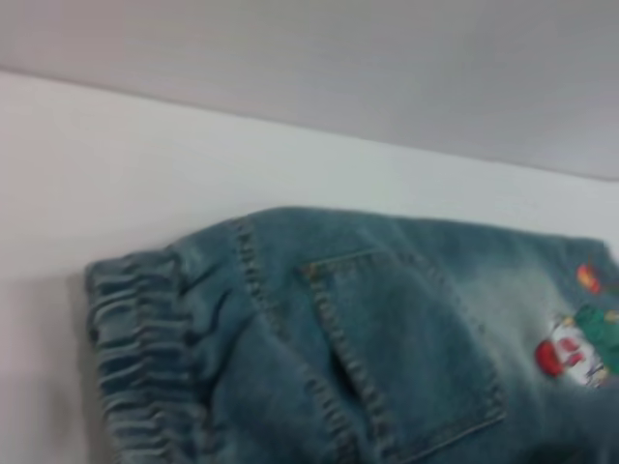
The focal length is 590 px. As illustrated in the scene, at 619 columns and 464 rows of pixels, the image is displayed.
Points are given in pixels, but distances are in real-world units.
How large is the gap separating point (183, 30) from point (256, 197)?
0.11 metres

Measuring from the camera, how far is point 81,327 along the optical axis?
0.27 m

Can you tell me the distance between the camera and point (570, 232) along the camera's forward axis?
1.815 feet

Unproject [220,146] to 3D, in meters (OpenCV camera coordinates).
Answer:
(-0.054, -0.057, 0.379)

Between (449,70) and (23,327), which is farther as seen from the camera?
(449,70)

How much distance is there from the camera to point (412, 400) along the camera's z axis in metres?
0.32

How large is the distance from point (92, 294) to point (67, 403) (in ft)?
0.15

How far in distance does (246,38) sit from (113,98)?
88mm

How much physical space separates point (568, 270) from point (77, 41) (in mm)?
406

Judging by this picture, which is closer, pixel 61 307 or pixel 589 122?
pixel 61 307

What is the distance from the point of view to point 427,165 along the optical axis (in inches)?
19.58

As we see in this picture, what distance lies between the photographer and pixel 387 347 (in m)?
0.33

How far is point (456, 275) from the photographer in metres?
0.41

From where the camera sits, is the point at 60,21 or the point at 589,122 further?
the point at 589,122

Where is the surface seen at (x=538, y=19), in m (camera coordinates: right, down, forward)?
(0.172, -0.159, 0.437)

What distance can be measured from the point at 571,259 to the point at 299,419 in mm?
340

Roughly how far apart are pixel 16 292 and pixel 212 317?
86 millimetres

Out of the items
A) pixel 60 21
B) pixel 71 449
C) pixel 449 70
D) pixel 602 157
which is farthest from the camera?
pixel 602 157

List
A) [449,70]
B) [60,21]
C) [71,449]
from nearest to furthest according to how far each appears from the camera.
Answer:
[71,449] < [60,21] < [449,70]

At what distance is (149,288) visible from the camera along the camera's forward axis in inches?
10.51

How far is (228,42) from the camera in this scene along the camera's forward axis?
0.36 m

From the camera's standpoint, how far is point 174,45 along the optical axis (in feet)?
1.16

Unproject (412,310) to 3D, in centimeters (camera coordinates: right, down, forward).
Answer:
(6.6, 4.5, 35.6)
